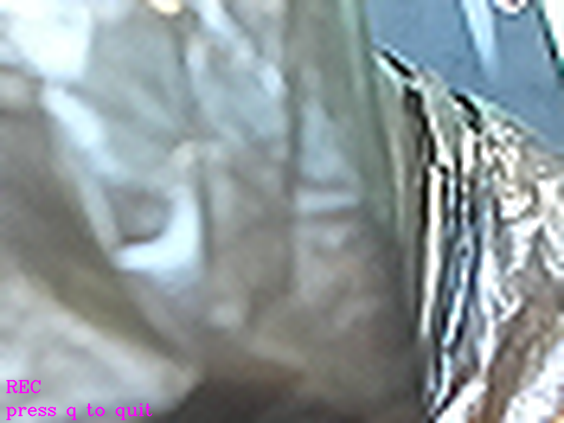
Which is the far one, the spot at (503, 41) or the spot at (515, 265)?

the spot at (503, 41)

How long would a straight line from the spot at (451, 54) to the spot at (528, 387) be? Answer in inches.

approximately 19 inches

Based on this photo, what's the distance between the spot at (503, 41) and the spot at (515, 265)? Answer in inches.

approximately 21 inches

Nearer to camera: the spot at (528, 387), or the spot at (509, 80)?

the spot at (528, 387)

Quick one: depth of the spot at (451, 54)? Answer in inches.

approximately 23 inches

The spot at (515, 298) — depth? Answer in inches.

approximately 5 inches

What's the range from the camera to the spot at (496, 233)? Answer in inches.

approximately 5 inches

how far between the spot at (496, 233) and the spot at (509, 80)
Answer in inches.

approximately 20 inches

